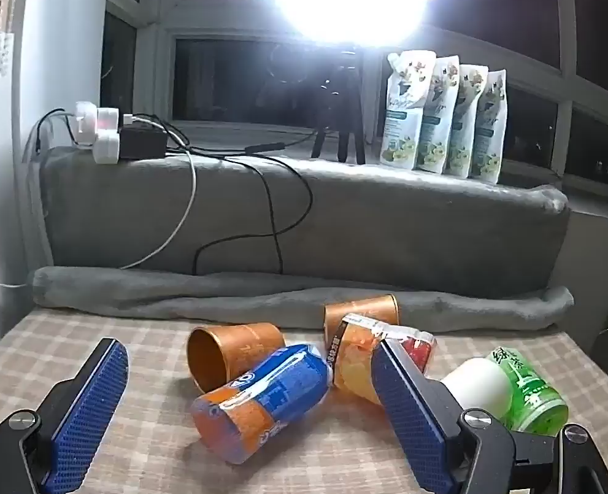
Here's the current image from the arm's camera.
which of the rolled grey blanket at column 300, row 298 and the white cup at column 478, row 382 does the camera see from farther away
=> the rolled grey blanket
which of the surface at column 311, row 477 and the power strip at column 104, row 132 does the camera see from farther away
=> the power strip at column 104, row 132
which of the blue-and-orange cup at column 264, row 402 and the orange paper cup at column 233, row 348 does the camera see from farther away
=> the orange paper cup
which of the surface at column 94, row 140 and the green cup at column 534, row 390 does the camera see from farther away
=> the surface at column 94, row 140
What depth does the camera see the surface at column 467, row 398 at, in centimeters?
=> 28 centimeters
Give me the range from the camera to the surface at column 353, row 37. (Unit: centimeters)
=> 52 centimeters
